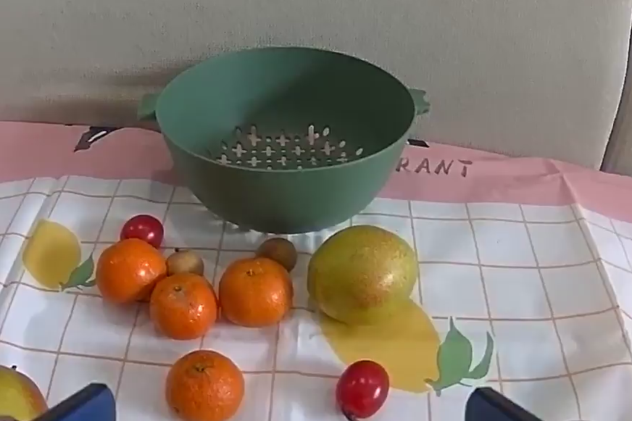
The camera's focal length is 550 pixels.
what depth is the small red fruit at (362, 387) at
31 centimeters
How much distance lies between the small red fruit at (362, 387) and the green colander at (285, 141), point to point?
27 centimeters
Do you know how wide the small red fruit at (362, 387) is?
3 centimeters
